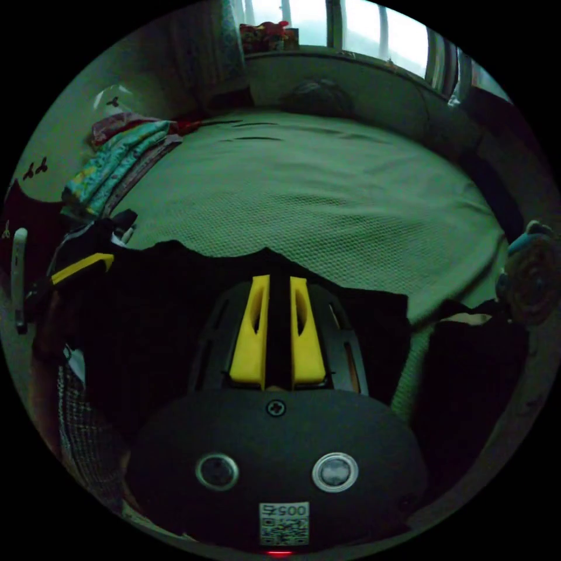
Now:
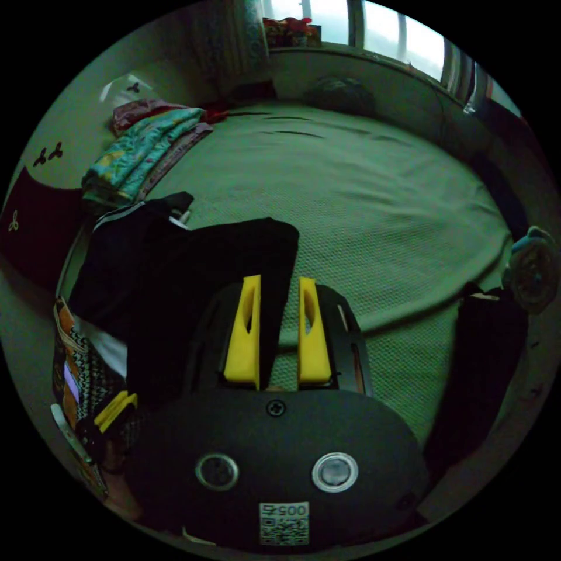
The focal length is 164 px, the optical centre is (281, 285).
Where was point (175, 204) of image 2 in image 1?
[118, 222]
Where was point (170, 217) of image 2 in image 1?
[113, 236]
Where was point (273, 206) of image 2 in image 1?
[199, 219]
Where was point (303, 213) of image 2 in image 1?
[226, 223]
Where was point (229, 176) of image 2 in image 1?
[174, 190]
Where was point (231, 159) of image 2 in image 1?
[183, 172]
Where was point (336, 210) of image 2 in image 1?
[263, 217]
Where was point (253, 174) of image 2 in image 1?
[194, 186]
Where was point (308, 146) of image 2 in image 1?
[259, 152]
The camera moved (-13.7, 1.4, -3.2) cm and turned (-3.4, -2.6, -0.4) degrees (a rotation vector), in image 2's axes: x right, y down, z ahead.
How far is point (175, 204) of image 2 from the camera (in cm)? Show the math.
Match in image 1: (118, 222)
Lens distortion: too large to triangulate
Estimated depth: about 30.3 cm
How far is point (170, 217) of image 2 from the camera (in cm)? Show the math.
Match in image 1: (113, 236)
Lens distortion: too large to triangulate
Estimated depth: about 28.7 cm
